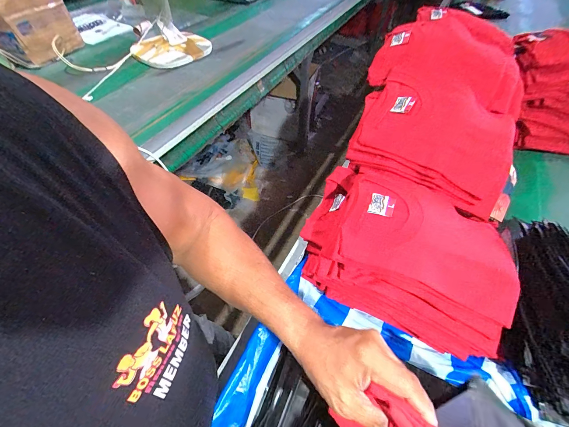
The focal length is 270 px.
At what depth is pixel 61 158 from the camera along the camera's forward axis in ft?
0.585

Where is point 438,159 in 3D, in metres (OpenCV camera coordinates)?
(0.286, -0.100, 0.492)

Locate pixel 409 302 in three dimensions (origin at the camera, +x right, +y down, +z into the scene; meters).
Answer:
(0.195, 0.139, 0.413)

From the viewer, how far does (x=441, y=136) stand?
0.488m

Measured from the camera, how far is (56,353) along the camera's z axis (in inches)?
6.12

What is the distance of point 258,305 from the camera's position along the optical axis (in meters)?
0.329

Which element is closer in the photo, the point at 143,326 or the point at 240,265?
the point at 143,326

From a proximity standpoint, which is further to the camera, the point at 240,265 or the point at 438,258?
the point at 438,258

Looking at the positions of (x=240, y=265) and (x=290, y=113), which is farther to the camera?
(x=290, y=113)

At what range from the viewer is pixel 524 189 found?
671 mm

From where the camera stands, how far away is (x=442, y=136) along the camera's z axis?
19.21 inches

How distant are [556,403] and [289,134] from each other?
6.326 feet

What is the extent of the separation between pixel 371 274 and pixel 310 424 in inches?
8.64

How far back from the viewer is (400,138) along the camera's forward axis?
51.1cm

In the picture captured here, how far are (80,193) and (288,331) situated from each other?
0.798 ft

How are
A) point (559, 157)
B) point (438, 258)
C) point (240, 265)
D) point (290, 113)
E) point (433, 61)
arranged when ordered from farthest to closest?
point (290, 113)
point (559, 157)
point (433, 61)
point (438, 258)
point (240, 265)

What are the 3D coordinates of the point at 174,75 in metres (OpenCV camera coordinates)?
(-0.432, -0.540, 1.041)

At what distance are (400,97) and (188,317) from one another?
55.2 cm

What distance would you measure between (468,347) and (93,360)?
0.496m

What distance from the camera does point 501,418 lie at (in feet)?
0.920

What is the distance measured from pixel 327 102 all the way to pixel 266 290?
2449 millimetres

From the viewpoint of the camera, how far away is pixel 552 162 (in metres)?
0.751

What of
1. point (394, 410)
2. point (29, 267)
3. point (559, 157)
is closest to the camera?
point (29, 267)
